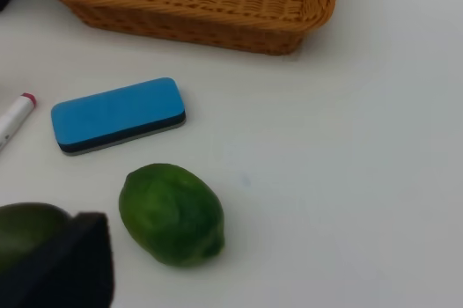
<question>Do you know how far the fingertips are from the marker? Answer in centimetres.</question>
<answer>42.4 cm.</answer>
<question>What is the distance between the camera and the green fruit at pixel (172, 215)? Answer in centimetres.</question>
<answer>35.5 cm.</answer>
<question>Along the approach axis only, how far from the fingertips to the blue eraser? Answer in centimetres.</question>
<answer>32.1 cm.</answer>
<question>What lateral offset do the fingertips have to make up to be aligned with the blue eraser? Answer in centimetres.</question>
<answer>14.2 cm left.</answer>
